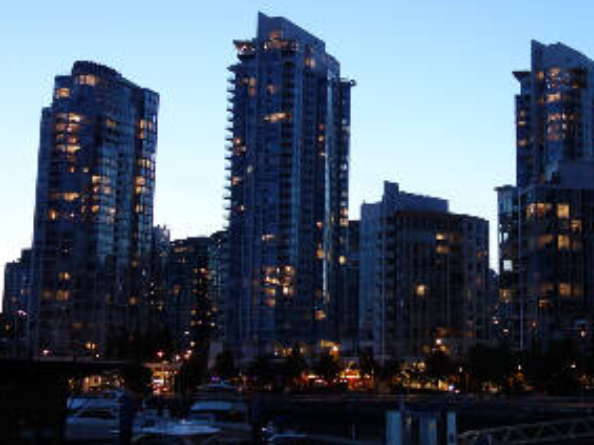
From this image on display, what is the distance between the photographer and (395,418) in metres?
70.9

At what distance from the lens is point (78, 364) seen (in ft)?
119

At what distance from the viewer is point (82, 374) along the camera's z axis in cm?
3821

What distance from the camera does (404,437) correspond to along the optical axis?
69.7 meters

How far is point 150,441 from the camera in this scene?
52.3 meters
